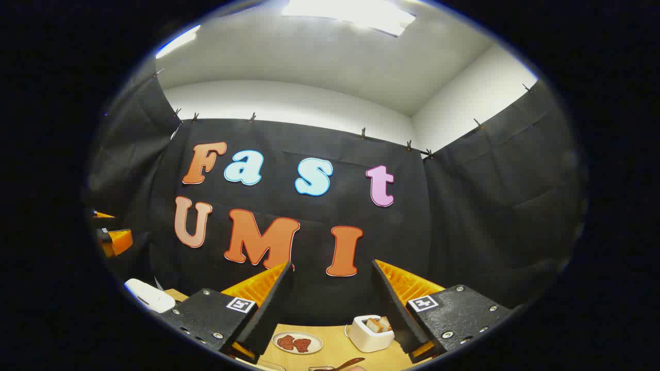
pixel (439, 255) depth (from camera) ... 0.842 m
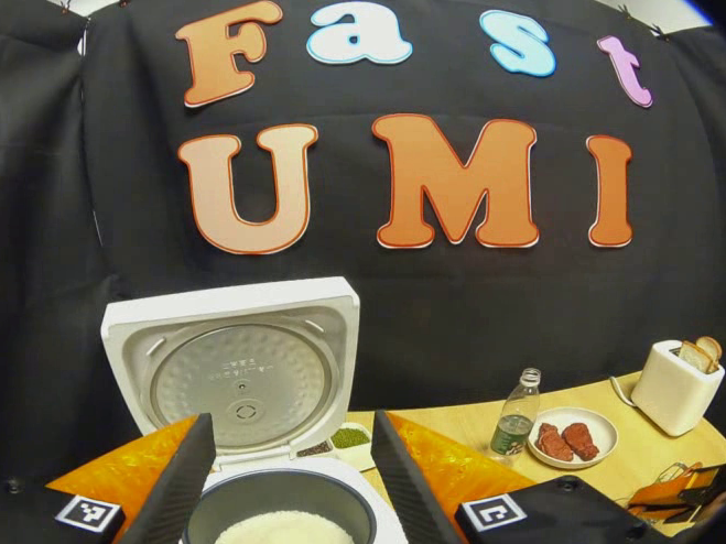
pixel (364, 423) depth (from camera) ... 0.663 m
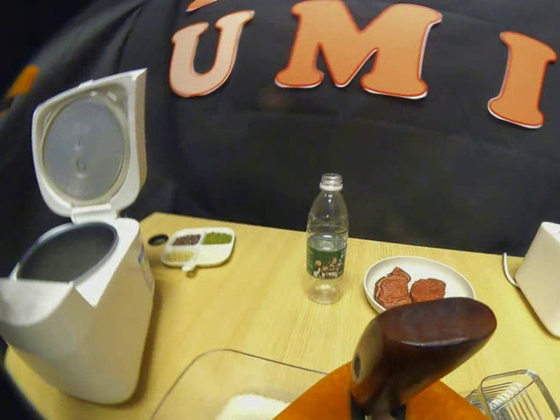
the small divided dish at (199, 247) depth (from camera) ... 0.644 m
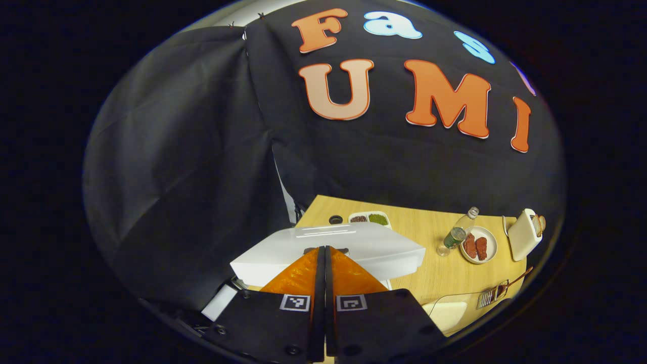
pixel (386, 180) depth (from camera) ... 0.682 m
